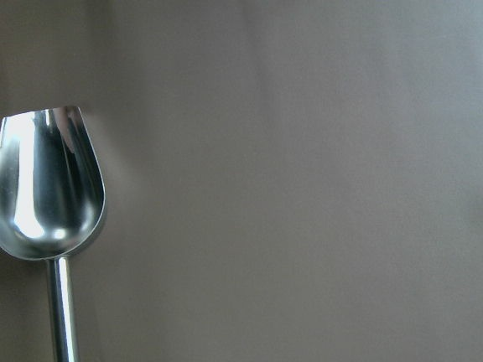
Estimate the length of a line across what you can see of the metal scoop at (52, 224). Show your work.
Physical span ≈ 20.5 cm
Endpoints: (52, 109), (52, 336)
Span in the image = 336 - 109 = 227 px
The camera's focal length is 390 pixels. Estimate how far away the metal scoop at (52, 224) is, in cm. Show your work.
Depth = focal length * physical span / span in the image = 390 * 20.5 / 227 = 35.2 cm
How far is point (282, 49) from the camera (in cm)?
39.7
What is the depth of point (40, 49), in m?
0.378
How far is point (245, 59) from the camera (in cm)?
39.3
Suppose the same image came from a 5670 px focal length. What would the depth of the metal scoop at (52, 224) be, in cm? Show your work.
Depth = focal length * physical span / span in the image = 5670 * 20.5 / 227 = 512.0 cm
